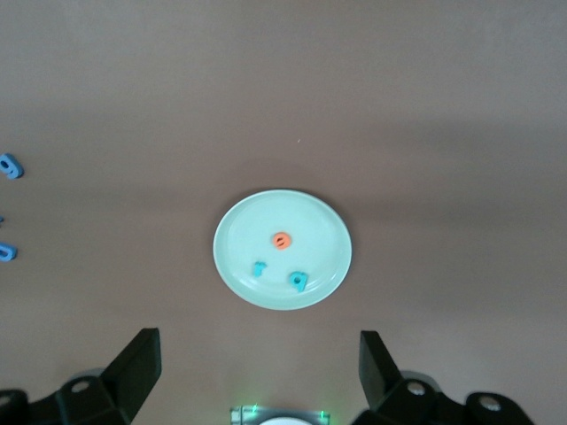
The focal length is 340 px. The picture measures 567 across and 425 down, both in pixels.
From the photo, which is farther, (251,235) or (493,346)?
(493,346)

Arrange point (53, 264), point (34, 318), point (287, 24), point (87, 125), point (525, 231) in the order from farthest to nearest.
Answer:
point (34, 318), point (53, 264), point (525, 231), point (87, 125), point (287, 24)

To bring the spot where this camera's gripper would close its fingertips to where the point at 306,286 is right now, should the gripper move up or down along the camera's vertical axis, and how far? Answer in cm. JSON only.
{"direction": "down", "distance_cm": 5.3}

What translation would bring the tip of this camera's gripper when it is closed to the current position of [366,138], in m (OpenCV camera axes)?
(0.115, -0.157, 0.280)

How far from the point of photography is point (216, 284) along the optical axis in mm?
553

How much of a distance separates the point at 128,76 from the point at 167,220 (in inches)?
7.95

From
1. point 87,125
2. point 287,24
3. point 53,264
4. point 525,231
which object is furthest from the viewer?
point 53,264

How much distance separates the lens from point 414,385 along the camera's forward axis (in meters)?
0.105

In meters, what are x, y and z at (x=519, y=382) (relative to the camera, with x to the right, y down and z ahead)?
(0.418, 0.301, 0.607)

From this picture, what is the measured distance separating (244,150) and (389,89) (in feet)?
0.650

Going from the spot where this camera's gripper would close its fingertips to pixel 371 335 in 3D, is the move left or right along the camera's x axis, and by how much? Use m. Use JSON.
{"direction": "right", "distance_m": 0.046}

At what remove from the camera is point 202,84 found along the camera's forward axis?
42.7 centimetres

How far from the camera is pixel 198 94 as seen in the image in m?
0.432

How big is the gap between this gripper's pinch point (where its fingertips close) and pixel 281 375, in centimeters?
52.7

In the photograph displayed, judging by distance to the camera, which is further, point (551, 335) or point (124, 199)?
point (551, 335)

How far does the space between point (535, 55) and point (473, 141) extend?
0.366 feet

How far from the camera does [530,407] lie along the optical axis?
0.633 m

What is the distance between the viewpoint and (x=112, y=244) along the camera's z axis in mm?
532

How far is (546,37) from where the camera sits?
38.7 cm

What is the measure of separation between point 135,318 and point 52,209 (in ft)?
0.735

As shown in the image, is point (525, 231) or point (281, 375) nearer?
point (525, 231)

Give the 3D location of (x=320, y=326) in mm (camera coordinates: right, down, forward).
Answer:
(58, 190, 577)

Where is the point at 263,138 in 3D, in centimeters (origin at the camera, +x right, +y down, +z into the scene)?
(-2.9, -9.9, 45.1)

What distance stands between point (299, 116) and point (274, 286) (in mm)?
261

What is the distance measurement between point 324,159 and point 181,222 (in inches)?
9.05

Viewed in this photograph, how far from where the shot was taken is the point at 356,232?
501 mm

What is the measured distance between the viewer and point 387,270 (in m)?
0.524
